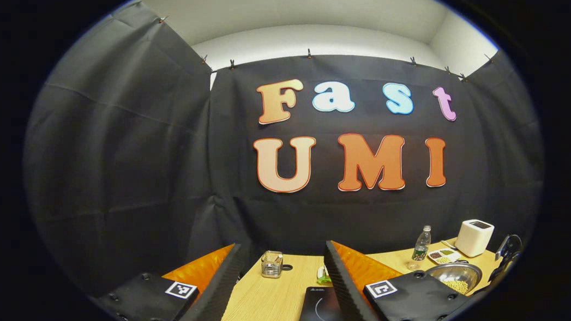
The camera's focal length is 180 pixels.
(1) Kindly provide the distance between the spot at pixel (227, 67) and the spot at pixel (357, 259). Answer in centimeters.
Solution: ~134.5 cm
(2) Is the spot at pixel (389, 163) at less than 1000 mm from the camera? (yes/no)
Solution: Yes.
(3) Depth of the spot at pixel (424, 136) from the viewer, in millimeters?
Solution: I'd say 726 mm.
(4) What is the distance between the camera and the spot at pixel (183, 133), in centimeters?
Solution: Its depth is about 70.7 cm.
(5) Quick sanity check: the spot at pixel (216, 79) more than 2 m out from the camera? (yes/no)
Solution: No.
